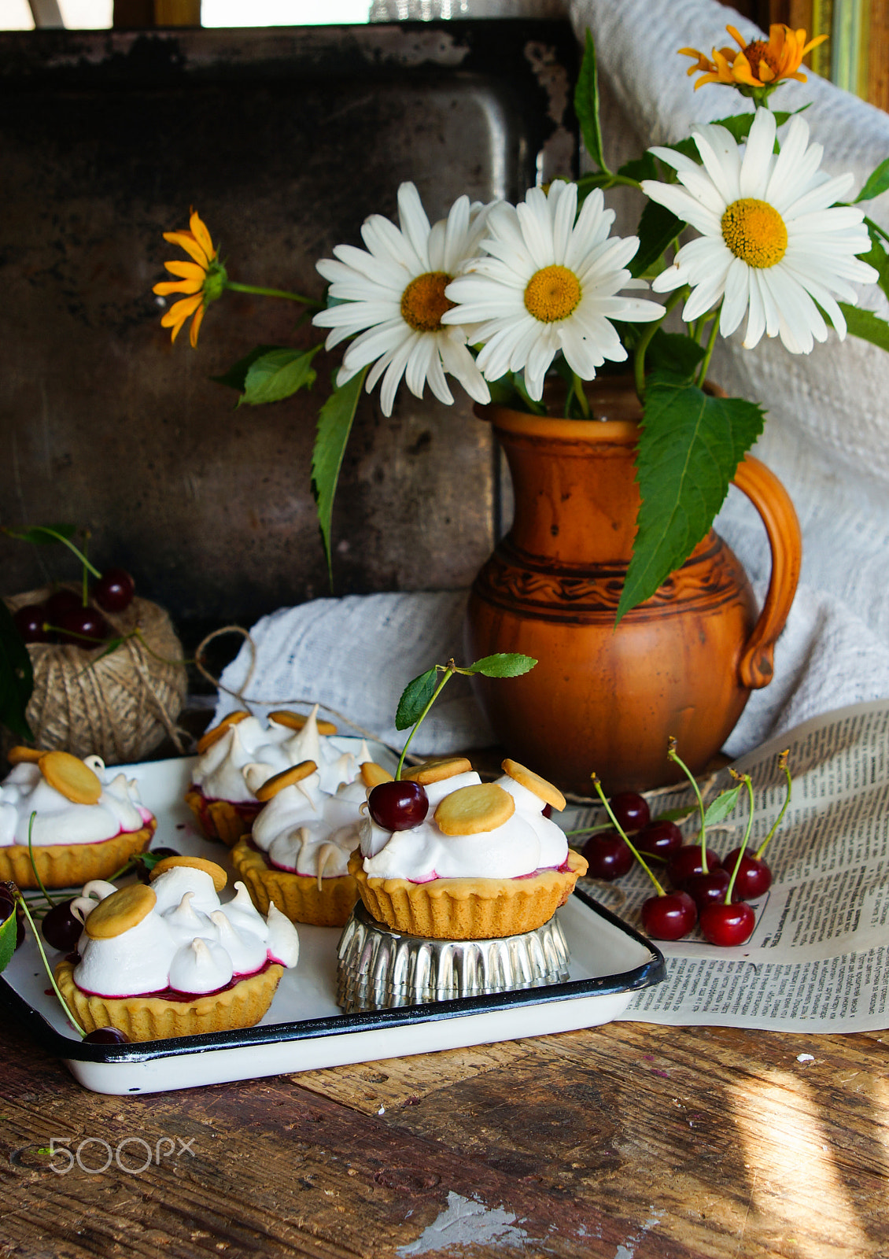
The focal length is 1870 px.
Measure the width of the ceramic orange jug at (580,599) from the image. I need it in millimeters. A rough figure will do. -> 148 mm
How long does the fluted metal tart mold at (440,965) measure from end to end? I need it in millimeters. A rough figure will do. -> 83 mm
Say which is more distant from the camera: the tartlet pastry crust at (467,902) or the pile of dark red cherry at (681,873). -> the pile of dark red cherry
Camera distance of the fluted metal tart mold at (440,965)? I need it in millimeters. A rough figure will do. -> 661 mm
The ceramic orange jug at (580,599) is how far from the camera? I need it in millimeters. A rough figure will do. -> 810 mm
